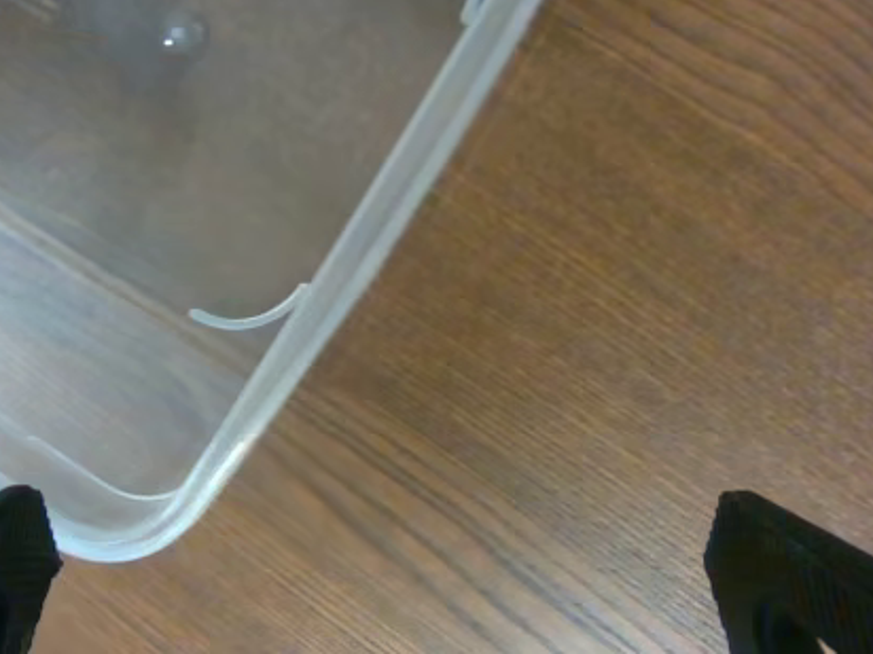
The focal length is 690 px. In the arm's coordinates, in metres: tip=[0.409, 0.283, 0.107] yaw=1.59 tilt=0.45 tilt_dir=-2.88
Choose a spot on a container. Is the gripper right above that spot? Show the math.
Container: pixel (90, 111)
Spot straight below the gripper: (417, 388)
Offset right in the picture: about -0.105 m
Offset up in the picture: about 0.087 m
Picture right, in the arm's axes = (cos(yaw), sin(yaw)) = (cos(1.59), sin(1.59)) = (-0.019, 1.000)
Picture up, in the arm's axes = (-sin(yaw), cos(yaw)) = (-1.000, -0.019)
Move = offset right * picture right + offset up * picture up = -0.105 * (-0.019, 1.000) + 0.087 * (-1.000, -0.019) = (-0.085, -0.107) m
Goal = tip + move = (0.409, 0.283) + (-0.085, -0.107) = (0.324, 0.176) m
Distance to move = sqrt((-0.085)^2 + (-0.107)^2) = 0.137 m
Lined up (within 0.02 m)? 0.137 >= 0.02, so no
